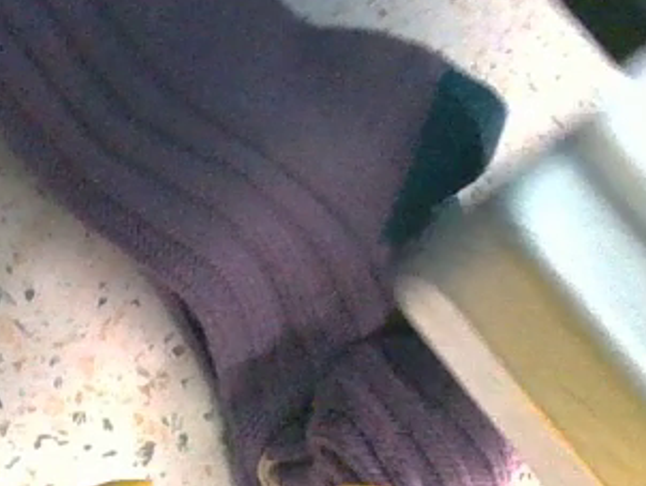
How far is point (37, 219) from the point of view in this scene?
0.484ft

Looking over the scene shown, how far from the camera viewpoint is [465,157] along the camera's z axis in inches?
7.87

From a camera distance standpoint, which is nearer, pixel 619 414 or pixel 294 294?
pixel 619 414

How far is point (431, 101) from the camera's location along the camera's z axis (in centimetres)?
20.1

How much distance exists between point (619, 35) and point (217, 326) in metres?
0.09

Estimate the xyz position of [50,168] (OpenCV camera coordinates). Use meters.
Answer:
(-0.050, -0.014, 0.149)

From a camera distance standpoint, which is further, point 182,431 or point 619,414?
point 182,431

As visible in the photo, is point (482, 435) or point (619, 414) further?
point (482, 435)

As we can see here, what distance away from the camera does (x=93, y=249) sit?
0.15m

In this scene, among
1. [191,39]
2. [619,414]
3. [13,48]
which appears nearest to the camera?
[619,414]

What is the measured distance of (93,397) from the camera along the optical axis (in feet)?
0.49

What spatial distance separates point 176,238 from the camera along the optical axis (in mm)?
156

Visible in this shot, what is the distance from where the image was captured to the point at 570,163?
3.06 inches

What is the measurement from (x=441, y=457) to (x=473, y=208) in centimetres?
7.9

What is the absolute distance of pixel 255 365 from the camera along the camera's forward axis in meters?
0.16

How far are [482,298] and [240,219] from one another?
0.09 m

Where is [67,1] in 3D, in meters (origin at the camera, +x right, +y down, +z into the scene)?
(-0.050, -0.047, 0.156)

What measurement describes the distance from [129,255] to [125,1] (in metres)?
0.05

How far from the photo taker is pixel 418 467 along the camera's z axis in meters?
0.15

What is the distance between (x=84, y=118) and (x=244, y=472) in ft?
0.25

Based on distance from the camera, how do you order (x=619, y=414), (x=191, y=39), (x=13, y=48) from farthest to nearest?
1. (x=191, y=39)
2. (x=13, y=48)
3. (x=619, y=414)

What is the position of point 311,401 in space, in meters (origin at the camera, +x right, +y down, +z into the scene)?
(-0.003, 0.030, 0.161)
